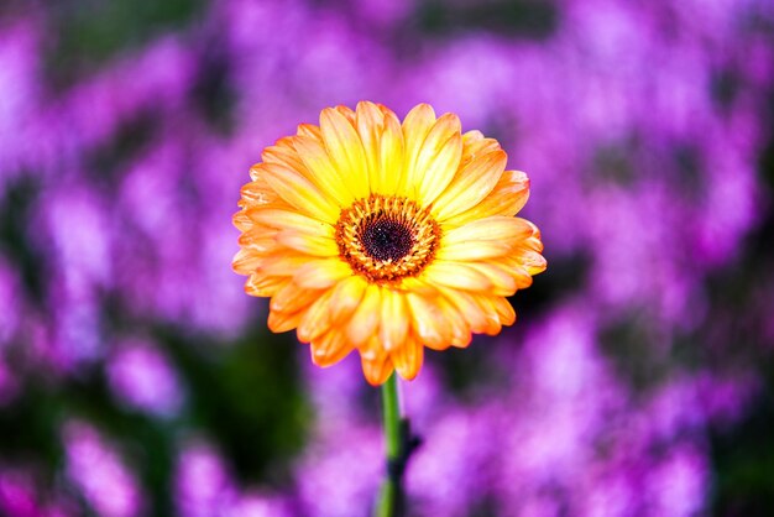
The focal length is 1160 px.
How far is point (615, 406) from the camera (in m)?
0.49
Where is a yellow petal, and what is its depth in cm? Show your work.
Position in the image: (414, 145)
Endpoints: (407, 194), (421, 104)
Apparent size = sqrt((421 - 407)^2 + (194 - 104)^2) = 91 px
Real size ≈ 2.7 cm
Depth = focal length * real size / apparent size = 1160 * 2.7 / 91 = 34.4 cm
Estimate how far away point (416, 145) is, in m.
0.34
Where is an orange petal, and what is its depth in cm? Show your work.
Position in the image: (345, 151)
Endpoints: (328, 108), (365, 197)
Apparent size = sqrt((365 - 328)^2 + (197 - 108)^2) = 96 px
Real size ≈ 2.8 cm
Depth = focal length * real size / apparent size = 1160 * 2.8 / 96 = 33.8 cm
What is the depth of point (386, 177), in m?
0.35
